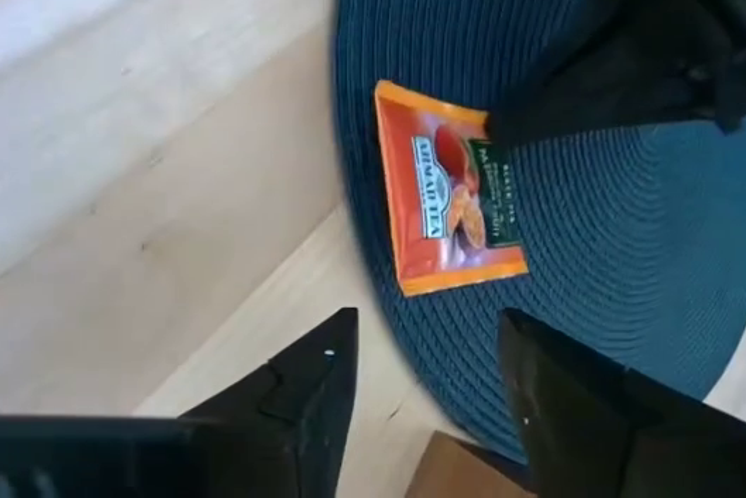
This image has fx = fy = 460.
On which side, left or right, of the fingers is the orange tea sachet?
[1] left
[2] right
[2] right

Need the vertical delta between the gripper's pointing axis and the orange tea sachet in tool coordinates. (in meters)
0.018m up

Forward distance along the gripper's axis, fingertips to the orange tea sachet?
[1] 0.074m
[2] 0.284m
[3] 0.145m
[4] 0.038m
[1] 0.074m

